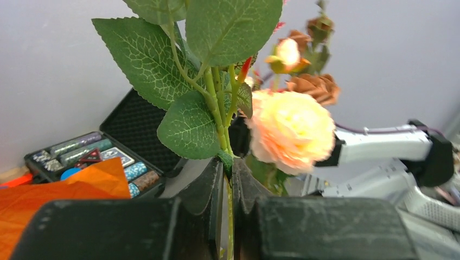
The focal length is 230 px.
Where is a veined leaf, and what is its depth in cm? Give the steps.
Position in the image: (230, 25)
Edges: (186, 33), (272, 33)
Span in the image = 272 - 186 = 86 px
Physical span: about 3.4 cm
Depth = focal length * physical span / span in the image = 230 * 3.4 / 86 = 9.1 cm
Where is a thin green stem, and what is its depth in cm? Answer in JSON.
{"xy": [211, 101], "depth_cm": 11.2}
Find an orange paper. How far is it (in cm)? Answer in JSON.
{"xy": [98, 182], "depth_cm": 38.8}
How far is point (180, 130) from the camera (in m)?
0.107
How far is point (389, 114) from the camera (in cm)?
71.2
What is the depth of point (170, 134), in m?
0.105
